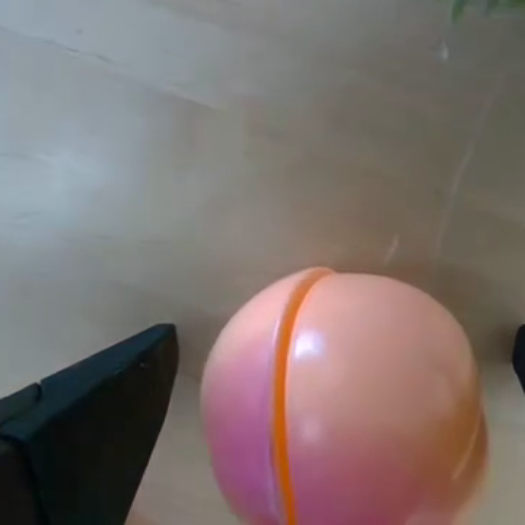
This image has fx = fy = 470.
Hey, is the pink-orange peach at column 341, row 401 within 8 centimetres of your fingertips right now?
yes
